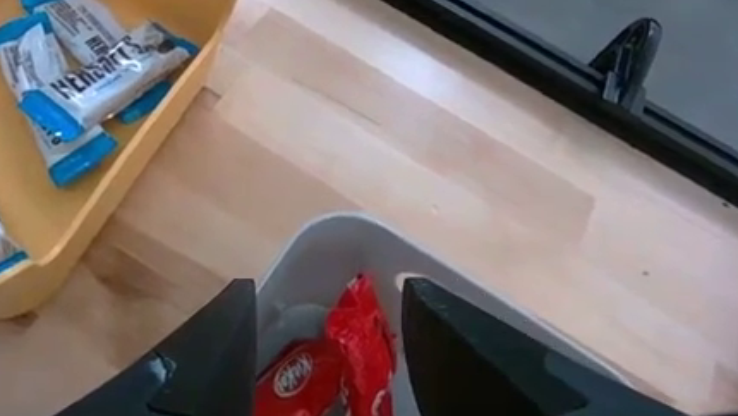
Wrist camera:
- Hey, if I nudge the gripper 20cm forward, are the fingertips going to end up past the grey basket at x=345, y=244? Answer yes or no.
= Yes.
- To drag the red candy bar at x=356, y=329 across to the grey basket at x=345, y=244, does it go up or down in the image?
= up
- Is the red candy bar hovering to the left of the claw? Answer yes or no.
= No.
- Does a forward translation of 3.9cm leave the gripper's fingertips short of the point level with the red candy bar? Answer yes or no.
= Yes.
